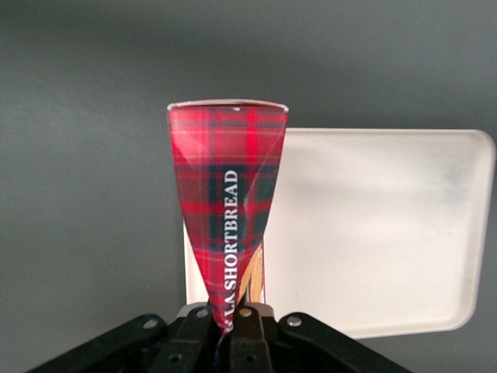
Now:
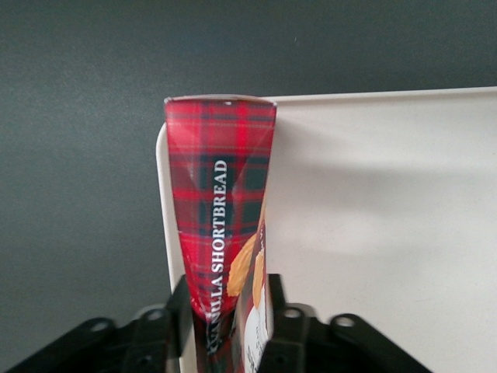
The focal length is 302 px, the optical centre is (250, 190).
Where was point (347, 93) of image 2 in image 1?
[299, 126]
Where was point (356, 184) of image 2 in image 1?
[303, 183]
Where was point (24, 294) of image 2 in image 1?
[81, 249]
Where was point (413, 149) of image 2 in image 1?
[338, 162]
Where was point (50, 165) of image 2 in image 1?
[107, 163]
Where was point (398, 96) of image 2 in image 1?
[329, 130]
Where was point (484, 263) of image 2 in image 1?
[381, 235]
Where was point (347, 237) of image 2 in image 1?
[297, 216]
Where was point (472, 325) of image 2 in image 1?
[373, 275]
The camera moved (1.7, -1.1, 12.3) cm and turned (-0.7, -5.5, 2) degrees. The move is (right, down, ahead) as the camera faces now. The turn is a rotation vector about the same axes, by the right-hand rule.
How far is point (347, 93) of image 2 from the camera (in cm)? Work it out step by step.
Match in image 1: (299, 126)
Lens distortion: small
With the camera's turn undone = (299, 126) rotated by (0.7, 5.5, -2) degrees = (327, 119)
Parallax in y = 119 - 93 = 26 px
Pixels from centre = 119 - 190 = -71 px
Depth = (focal length * move down - pixels from centre * move ahead) / parallax = (302 * (-1.1) - (-71) * 12.3) / 26 = (-332.2 - (-873.3)) / 26 = 541.1 / 26 = 20.8 cm
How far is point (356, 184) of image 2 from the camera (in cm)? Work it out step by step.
Match in image 1: (303, 183)
Lens distortion: small
With the camera's turn undone = (303, 183) rotated by (0.7, 5.5, -2) degrees = (333, 177)
Parallax in x = 333 - 356 = -23 px
Pixels from centre = 333 - 250 = 83 px
Depth = (focal length * move right - pixels from centre * move ahead) / parallax = (302 * 1.7 - 83 * 12.3) / (-23) = (513.4 - 1020.9) / (-23) = -507.5 / (-23) = 22.1 cm
